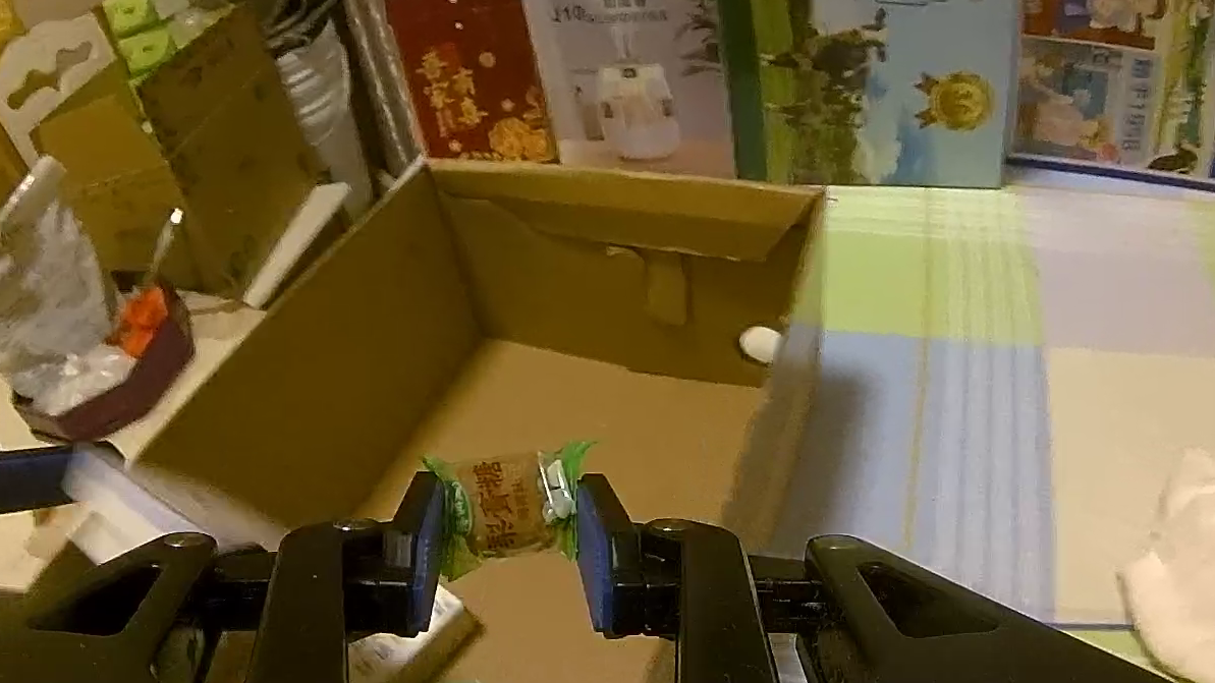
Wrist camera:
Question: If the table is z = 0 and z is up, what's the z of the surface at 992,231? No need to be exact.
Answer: about 0 in

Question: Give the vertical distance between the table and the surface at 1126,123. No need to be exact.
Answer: about 2 in

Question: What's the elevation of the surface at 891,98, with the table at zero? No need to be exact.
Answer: about 3 in

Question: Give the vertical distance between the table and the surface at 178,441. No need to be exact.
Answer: about 5 in

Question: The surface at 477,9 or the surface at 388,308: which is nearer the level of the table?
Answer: the surface at 388,308

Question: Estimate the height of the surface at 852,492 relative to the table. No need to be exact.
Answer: about 0 in

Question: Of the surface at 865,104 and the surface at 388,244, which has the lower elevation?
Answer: the surface at 865,104

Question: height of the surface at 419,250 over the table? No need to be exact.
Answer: about 4 in

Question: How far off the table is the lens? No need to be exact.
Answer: about 12 in

